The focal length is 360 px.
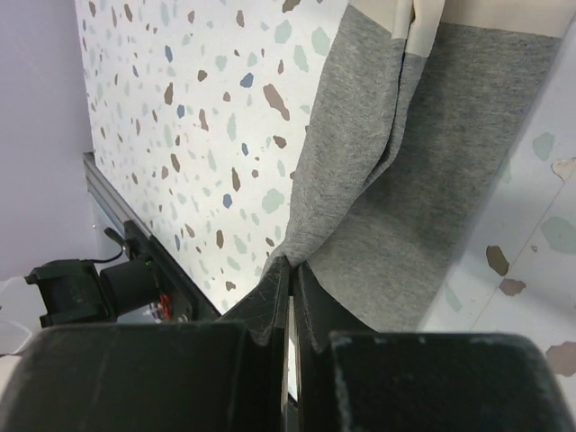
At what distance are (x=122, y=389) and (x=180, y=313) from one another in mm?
434

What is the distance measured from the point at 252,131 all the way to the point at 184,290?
0.777 ft

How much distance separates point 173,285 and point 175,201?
0.11m

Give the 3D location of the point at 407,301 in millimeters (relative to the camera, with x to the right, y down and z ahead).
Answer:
(60, 43, 190)

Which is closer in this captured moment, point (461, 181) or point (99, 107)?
point (461, 181)

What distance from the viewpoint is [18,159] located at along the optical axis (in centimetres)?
54.3

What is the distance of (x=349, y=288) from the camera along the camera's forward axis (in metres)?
0.21

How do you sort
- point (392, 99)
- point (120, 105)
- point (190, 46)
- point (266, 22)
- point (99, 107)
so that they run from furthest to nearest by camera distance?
point (99, 107) → point (120, 105) → point (190, 46) → point (266, 22) → point (392, 99)

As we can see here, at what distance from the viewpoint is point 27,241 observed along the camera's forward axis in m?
0.62

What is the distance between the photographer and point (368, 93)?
6.28 inches

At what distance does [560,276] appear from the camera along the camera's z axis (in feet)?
0.45

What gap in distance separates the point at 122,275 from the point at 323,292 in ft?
1.29

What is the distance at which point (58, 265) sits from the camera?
0.39 metres

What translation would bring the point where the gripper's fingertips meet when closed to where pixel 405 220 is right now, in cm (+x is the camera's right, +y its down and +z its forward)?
(5.7, -1.8, 2.9)

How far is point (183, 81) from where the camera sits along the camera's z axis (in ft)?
1.02

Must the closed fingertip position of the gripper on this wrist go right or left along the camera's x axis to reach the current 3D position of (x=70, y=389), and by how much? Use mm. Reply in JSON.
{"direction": "left", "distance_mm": 18}

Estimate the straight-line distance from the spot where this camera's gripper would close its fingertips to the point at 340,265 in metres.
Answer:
0.07

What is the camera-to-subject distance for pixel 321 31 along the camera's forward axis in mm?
191

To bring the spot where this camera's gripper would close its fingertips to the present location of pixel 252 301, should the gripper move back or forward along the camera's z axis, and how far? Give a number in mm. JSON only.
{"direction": "back", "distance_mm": 55}

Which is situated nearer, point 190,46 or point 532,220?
point 532,220

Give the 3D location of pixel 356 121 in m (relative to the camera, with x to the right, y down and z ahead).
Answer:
(0.029, -0.047, 0.166)

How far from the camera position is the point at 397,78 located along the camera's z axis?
0.15 metres

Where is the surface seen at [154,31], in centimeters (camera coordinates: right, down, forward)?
(-13.3, -17.9, 32.9)

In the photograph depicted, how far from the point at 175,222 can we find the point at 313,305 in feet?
1.13

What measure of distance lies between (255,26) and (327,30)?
63mm

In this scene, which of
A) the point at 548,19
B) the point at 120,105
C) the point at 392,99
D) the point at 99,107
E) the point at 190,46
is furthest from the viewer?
the point at 99,107

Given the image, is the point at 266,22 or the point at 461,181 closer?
the point at 461,181
